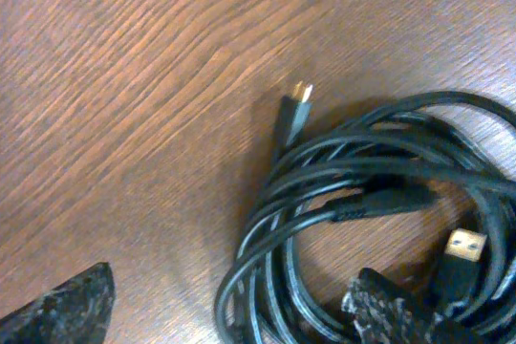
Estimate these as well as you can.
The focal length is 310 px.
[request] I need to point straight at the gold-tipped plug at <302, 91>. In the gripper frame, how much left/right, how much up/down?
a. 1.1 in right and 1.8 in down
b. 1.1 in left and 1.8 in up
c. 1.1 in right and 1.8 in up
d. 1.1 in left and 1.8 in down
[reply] c. 1.1 in right and 1.8 in up
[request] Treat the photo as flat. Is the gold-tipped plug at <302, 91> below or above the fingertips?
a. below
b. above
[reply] b. above
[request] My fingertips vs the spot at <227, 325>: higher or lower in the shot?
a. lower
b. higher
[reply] b. higher
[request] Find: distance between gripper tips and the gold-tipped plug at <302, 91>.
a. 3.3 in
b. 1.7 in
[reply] a. 3.3 in
